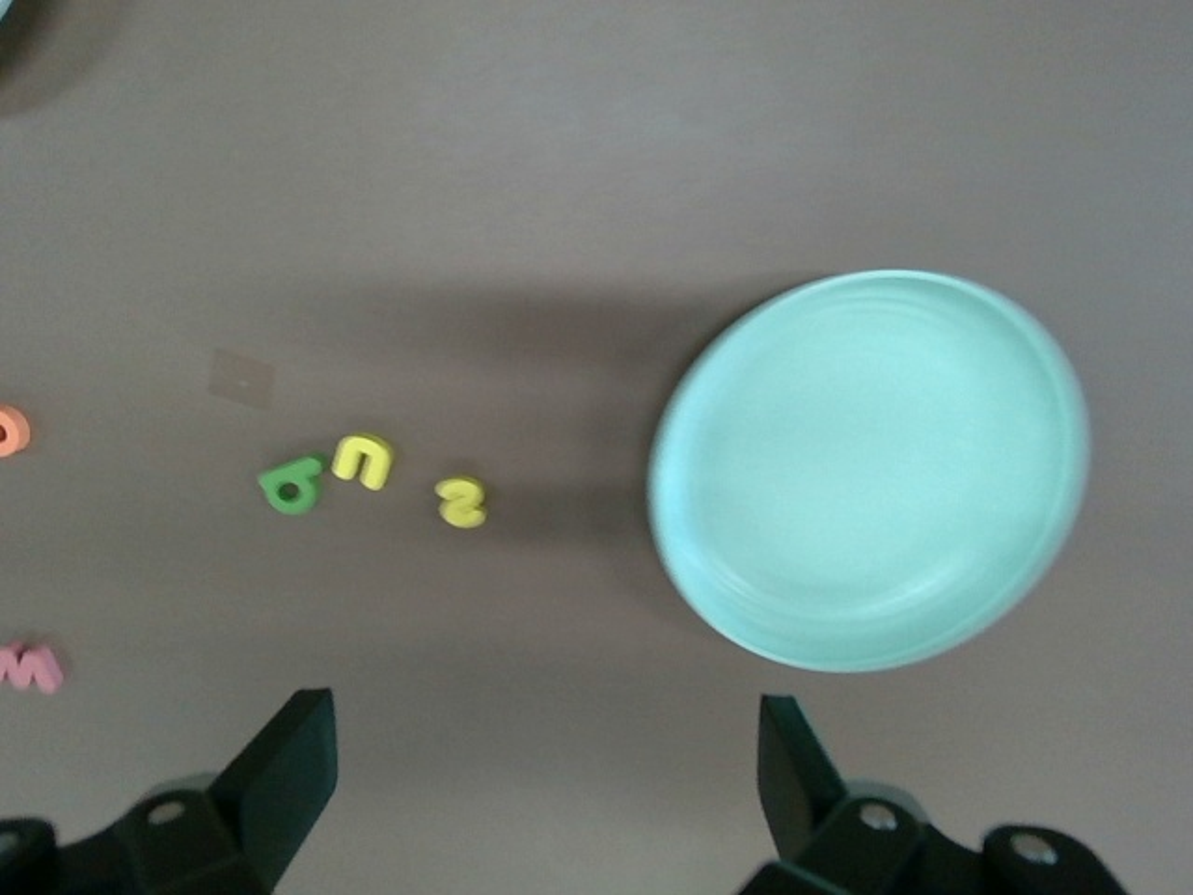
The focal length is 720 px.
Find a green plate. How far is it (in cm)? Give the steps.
Pixel: (871, 468)
Edge pixels: (868, 271), (868, 672)
Apparent size = 672 - 271 = 401 px
Actual size: about 19.7 cm
Depth = focal length * actual size / apparent size = 720 * 19.7 / 401 = 35.4 cm
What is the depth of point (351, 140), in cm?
30.8
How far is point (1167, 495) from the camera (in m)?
0.363
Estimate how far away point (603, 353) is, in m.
0.338
